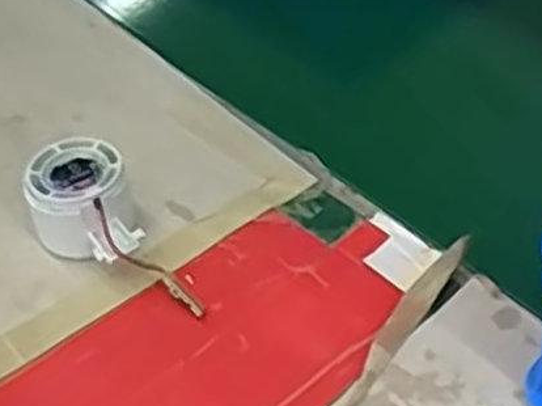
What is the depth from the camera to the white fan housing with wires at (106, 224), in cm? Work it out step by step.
Edges: (100, 140), (197, 318)
True size across the view: about 11.8 cm
Size in pixels = sqrt((197 - 100)^2 + (318 - 140)^2) = 203 px
Focal length: about 920 px
Distance = focal length * true size / size in pixels = 920 * 11.8 / 203 = 53.5 cm
